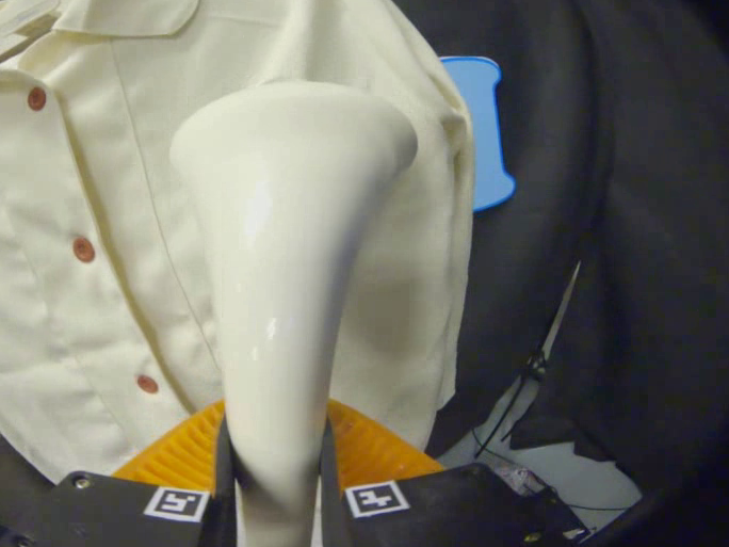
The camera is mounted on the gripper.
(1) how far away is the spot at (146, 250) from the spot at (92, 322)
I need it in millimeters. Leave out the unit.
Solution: 64
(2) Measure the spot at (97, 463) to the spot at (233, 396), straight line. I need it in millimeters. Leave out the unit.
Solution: 240
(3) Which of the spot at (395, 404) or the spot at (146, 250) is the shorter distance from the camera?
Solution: spot at (146, 250)
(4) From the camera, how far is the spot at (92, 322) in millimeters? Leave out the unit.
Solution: 151
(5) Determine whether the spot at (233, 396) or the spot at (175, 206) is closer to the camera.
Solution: spot at (233, 396)
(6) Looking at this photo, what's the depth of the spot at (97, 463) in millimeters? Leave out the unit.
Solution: 187
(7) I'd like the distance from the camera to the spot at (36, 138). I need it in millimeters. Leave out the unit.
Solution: 103
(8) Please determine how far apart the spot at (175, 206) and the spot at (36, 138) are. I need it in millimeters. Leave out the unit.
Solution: 92
